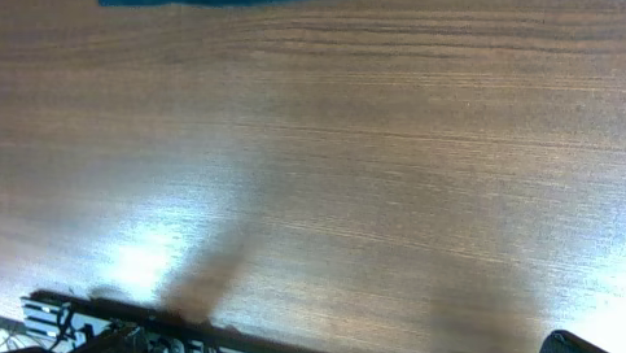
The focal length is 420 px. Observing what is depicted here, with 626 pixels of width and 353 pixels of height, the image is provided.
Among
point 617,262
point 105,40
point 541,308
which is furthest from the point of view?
point 105,40

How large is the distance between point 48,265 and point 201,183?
315 millimetres

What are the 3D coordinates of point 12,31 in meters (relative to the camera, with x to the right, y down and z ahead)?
(-0.372, -0.179, 0.557)

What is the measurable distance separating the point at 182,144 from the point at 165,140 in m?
0.02

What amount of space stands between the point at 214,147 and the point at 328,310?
216 mm

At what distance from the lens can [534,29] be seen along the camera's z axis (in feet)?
1.06

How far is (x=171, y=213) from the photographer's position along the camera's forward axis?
51.0cm

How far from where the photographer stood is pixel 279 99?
1.392 feet

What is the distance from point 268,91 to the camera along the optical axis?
42.7 cm

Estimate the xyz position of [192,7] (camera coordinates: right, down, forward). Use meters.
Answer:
(-0.121, -0.172, 0.445)

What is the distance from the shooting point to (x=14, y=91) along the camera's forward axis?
0.58 m

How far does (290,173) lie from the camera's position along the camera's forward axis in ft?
1.43

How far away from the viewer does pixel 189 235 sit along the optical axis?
506 millimetres

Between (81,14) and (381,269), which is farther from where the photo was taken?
(81,14)

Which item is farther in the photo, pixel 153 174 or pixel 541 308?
pixel 153 174

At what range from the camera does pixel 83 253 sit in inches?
23.21

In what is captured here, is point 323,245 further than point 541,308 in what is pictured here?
Yes

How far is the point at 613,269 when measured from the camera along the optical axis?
32.8cm

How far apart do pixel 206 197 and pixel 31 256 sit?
1.116 feet

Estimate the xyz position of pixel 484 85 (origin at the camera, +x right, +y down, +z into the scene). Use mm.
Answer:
(143, -76, 345)

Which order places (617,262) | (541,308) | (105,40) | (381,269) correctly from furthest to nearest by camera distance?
(105,40) > (381,269) > (541,308) > (617,262)

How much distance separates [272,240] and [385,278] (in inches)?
5.07

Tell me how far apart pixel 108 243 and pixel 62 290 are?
0.442 feet
